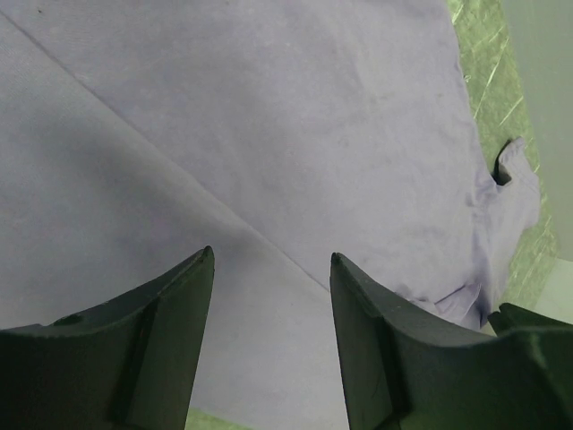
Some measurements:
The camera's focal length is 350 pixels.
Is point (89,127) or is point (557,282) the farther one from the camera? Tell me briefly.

I think point (557,282).

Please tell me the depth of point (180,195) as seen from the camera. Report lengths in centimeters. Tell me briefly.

18.7 cm from the camera.

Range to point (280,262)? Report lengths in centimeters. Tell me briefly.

Around 24.3 cm.

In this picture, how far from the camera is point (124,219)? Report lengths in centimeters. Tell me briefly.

Around 17.1 cm.

